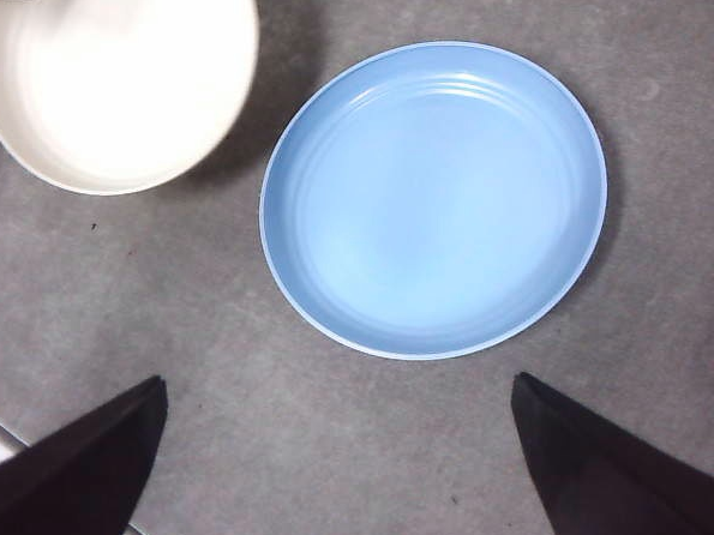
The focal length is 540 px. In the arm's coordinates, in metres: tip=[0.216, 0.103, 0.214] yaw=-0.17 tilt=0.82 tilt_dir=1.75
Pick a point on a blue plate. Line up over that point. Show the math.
Blue plate: pixel (435, 191)
Spot straight below the gripper: (457, 446)
Gap right in the image ≈ -0.002 m
Gap up in the image ≈ 0.150 m
Image right, in the arm's axes = (cos(yaw), sin(yaw)) = (cos(-0.17), sin(-0.17)) = (0.986, -0.169)
Image up, in the arm's axes = (-sin(yaw), cos(yaw)) = (0.169, 0.986)
Move = gap right × image right + gap up × image up = -0.002 × (0.986, -0.169) + 0.150 × (0.169, 0.986) = (0.023, 0.148) m
Goal = tip + move = (0.216, 0.103) + (0.023, 0.148) = (0.239, 0.251) m
Length of the move = √(0.023² + 0.148²) = 0.150 m
Lined up before moving (within 0.02 m)? 0.150 ≥ 0.02, so no
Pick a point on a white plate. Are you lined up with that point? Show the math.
White plate: pixel (115, 78)
Spot straight below the gripper: (457, 446)
Gap right in the image ≈ -0.222 m
Gap up in the image ≈ 0.254 m
Image right, in the arm's axes = (cos(yaw), sin(yaw)) = (cos(-0.17), sin(-0.17)) = (0.986, -0.169)
Image up, in the arm's axes = (-sin(yaw), cos(yaw)) = (0.169, 0.986)
Move = gap right × image right + gap up × image up = -0.222 × (0.986, -0.169) + 0.254 × (0.169, 0.986) = (-0.176, 0.288) m
Goal = tip + move = (0.216, 0.103) + (-0.176, 0.288) = (0.040, 0.391) m
Length of the move = √((-0.176)² + 0.288²) = 0.338 m
Lined up (within 0.02 m)? 0.338 ≥ 0.02, so no
